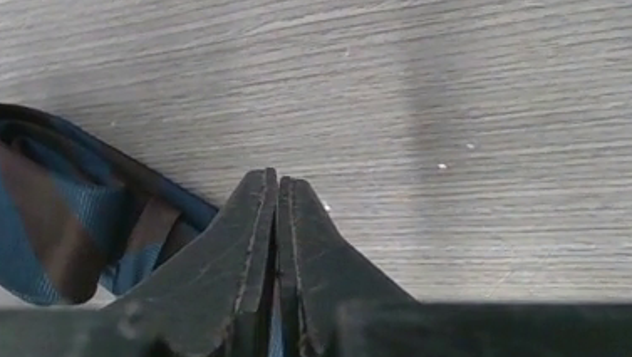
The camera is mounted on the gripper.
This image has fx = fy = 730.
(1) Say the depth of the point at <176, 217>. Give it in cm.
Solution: 27.7 cm
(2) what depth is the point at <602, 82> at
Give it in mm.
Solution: 224 mm
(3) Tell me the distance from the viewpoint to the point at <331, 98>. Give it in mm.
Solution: 259 mm
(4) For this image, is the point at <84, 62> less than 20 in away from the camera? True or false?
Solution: true
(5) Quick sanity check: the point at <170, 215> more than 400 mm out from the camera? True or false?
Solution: false
